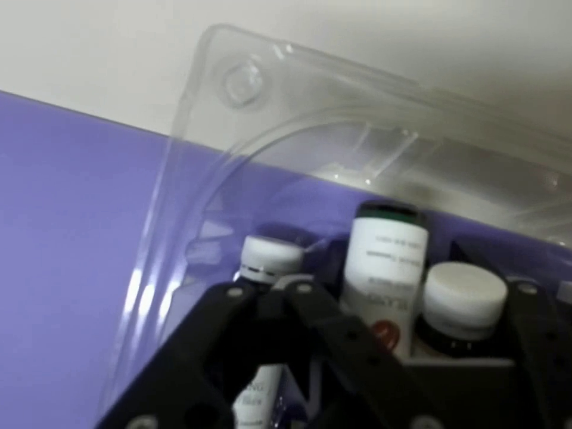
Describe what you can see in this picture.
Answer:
A clear plastic container holds several small bottles, some with white caps and one with a dark green rim at its top. Black gripper parts reach in from the bottom of the view and partly hide the bottles. Behind the container are a purple area and a pale, off-white area.
Which one's nearer, the white-capped bottle at x=464, y=295 or the green-rimmed bottle at x=389, y=257? Tell me briefly.
Answer:
The white-capped bottle, I think.
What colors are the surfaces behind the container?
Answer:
Purple and off-white
Camera distance of the box at x=142, y=310? Tell me briefly.
Answer:
Around 0.175 m.
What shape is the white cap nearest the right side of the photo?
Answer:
It is a short, round cylinder with a flat top.
